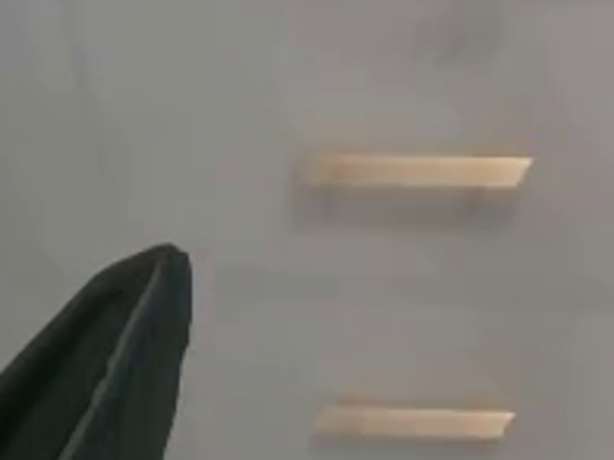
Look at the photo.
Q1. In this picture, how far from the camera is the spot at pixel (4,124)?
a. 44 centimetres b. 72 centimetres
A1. b.

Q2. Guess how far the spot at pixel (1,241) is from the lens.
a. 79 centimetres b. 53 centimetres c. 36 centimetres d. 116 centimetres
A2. a.

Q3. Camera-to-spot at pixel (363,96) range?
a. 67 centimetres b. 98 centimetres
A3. a.

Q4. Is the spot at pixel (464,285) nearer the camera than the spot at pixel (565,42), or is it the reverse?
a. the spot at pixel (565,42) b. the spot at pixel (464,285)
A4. a.

